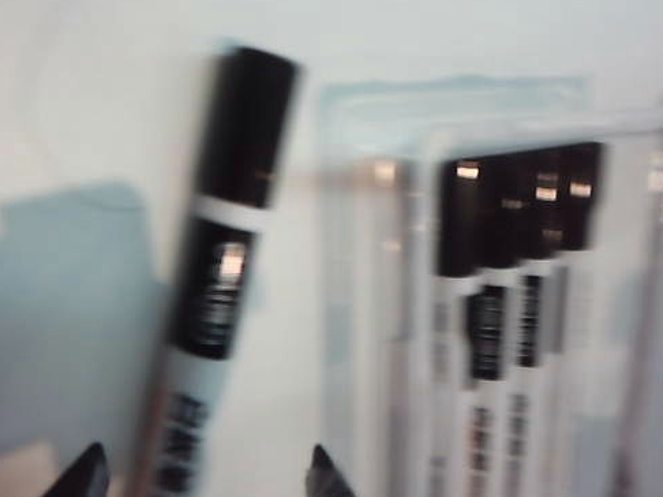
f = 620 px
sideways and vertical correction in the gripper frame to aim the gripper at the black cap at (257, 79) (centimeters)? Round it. right by 1 centimeter, up by 4 centimeters
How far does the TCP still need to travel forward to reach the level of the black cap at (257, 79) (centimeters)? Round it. 5 centimeters
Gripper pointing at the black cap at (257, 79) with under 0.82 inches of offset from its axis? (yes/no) no
